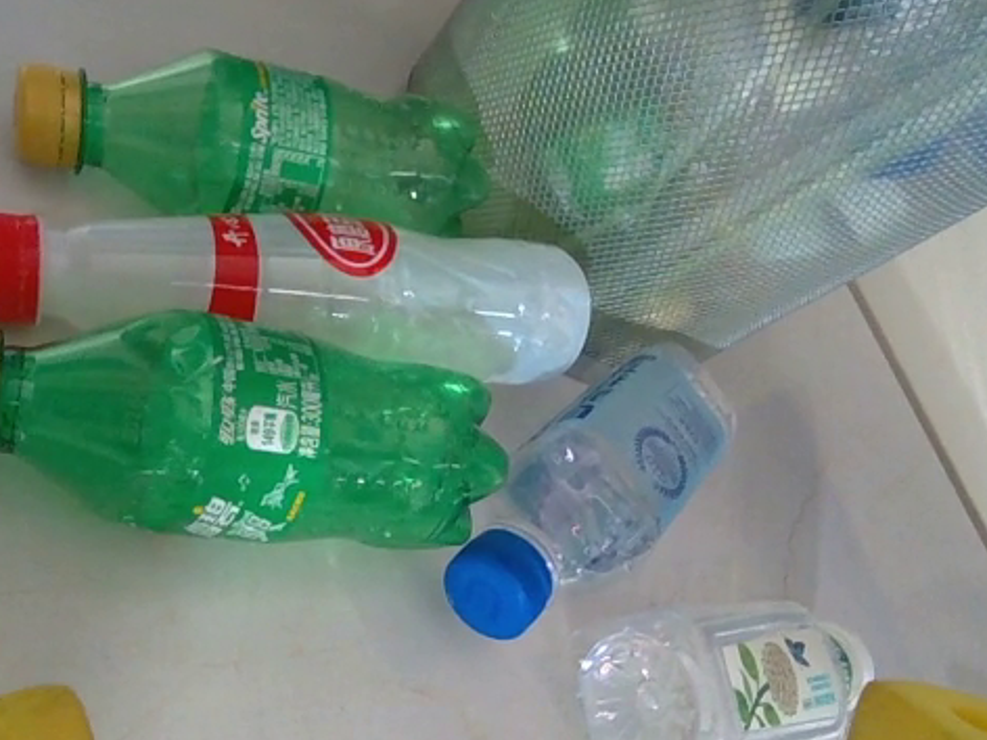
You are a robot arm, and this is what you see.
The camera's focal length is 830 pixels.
Pushing the red cap seen at (1, 239) leftward: does that bring it nearer the image centre?
No.
Is the gripper's horizontal pixel coordinate larger or smaller than the green bottle seen at (195, 423)'s, when x is measured from the right edge of the camera image?
Smaller.
Sweeping your eyes across this photo in one direction, from which side, right or left, should you start so that the red cap seen at (1, 239) is seen before the blue cap seen at (498, 580)?
Left.
Horizontally in the camera view, the space between the green bottle seen at (195, 423) and the white bottle seen at (492, 308) lies on which side of the green bottle seen at (195, 423), left or right?
Right.
